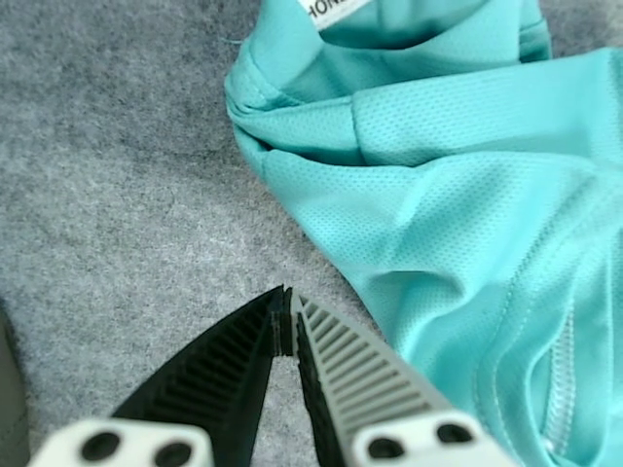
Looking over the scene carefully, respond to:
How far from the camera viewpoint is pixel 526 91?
4.71 inches

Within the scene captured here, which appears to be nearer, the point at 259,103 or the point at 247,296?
the point at 259,103

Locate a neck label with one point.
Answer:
[331,9]

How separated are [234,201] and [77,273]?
0.211 ft

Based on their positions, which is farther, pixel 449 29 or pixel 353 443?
pixel 449 29

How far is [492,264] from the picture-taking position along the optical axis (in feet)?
0.41

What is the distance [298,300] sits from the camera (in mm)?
118

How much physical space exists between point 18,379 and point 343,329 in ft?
0.48

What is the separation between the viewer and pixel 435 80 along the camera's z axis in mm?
113

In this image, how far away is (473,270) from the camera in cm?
12.2

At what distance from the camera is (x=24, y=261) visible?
0.522 ft

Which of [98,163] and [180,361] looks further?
[98,163]

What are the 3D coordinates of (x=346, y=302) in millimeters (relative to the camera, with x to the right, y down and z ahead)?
(16, 27, 165)

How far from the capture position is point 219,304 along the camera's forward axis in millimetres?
165

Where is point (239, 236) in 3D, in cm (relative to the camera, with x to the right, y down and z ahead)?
(-2.2, 0.3, 15.5)

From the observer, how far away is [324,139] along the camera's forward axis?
0.388 ft

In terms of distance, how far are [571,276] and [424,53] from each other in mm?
81

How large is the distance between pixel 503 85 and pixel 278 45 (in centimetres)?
6.0
